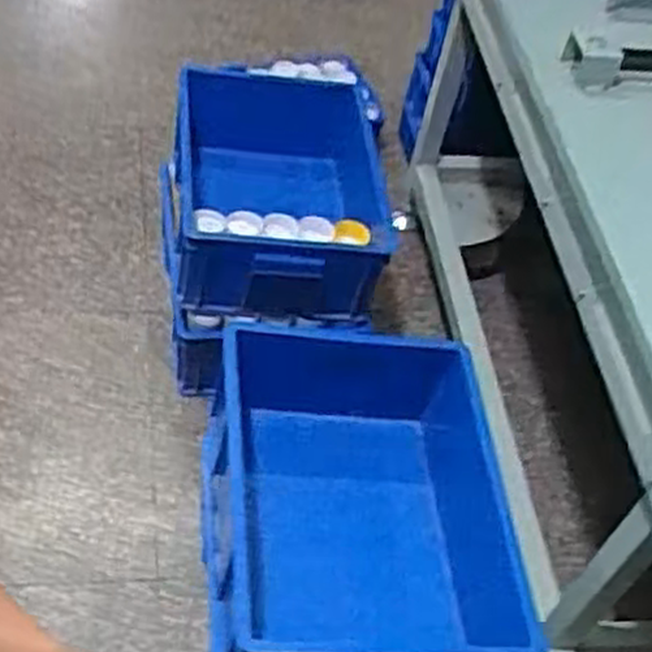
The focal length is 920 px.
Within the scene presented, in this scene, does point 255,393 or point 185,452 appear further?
point 185,452

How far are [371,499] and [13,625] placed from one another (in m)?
0.927

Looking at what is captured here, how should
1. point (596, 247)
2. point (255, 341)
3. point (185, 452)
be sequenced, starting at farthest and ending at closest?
point (185, 452) > point (255, 341) > point (596, 247)

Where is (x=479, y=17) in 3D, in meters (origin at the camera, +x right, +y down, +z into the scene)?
(0.273, -0.558, 1.837)

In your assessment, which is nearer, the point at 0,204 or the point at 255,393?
the point at 255,393

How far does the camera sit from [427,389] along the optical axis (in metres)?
1.318

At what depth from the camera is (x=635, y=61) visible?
140.3 cm

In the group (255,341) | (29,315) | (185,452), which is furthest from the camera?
(29,315)

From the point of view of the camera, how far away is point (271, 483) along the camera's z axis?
1.239m

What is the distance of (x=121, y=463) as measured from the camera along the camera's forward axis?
150.1 cm

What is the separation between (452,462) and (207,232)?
53.7 centimetres

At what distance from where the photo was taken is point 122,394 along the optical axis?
1.570 m

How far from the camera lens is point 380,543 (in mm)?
1235

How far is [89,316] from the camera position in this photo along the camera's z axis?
1.708 m

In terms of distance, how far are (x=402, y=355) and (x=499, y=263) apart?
62.8 cm

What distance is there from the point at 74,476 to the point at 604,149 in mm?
940

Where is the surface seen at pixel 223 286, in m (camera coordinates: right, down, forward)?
(-0.167, -0.059, 1.480)

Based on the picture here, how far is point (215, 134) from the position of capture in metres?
1.776

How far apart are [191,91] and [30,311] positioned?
1.661 ft

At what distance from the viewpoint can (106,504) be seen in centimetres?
144.2

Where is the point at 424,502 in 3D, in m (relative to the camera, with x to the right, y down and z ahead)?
(0.135, 0.248, 1.278)

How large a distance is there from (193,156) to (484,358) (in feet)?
2.213

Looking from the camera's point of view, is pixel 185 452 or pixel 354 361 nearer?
pixel 354 361
